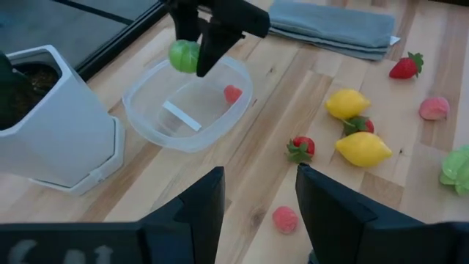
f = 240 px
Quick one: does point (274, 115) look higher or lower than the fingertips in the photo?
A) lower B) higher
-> B) higher
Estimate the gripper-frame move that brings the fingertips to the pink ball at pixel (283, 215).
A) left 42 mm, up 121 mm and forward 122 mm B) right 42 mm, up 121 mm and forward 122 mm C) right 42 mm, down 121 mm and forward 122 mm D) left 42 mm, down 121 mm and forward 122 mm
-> C) right 42 mm, down 121 mm and forward 122 mm
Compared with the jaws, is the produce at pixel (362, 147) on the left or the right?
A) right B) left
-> A) right
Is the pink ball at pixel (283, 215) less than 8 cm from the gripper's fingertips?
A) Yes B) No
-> B) No
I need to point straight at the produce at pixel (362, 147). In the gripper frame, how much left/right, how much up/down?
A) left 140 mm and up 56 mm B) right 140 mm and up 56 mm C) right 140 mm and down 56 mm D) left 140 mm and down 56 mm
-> C) right 140 mm and down 56 mm
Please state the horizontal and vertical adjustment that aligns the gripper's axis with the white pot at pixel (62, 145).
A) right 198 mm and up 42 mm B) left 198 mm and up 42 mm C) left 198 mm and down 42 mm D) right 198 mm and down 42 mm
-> C) left 198 mm and down 42 mm
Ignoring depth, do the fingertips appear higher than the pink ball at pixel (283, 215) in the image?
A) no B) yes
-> B) yes
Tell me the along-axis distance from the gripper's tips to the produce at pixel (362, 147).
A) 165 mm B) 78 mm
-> A) 165 mm
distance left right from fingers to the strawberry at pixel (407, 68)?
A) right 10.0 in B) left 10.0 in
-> A) right 10.0 in
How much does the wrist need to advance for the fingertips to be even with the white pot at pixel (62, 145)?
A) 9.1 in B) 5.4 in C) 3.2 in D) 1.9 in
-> B) 5.4 in
